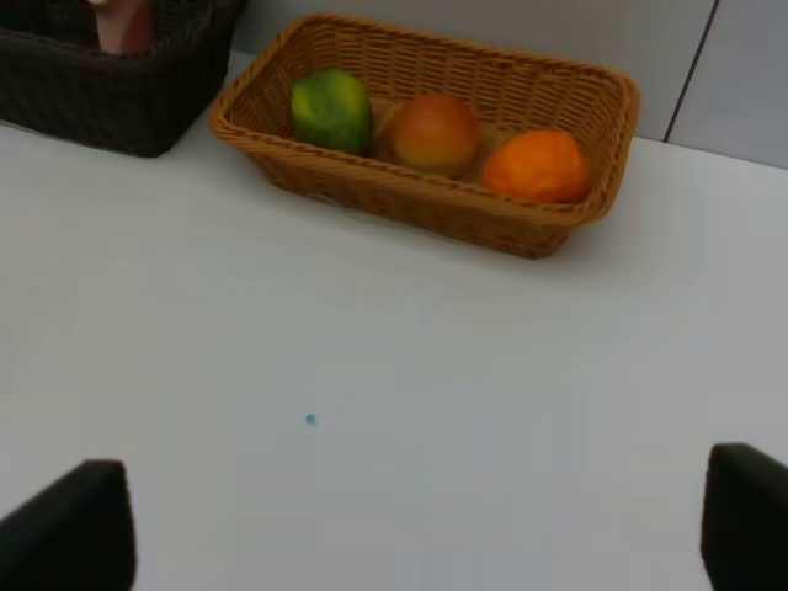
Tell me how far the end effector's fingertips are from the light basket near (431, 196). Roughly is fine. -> Measured at the fingertips, my distance to the light basket is 38 centimeters.
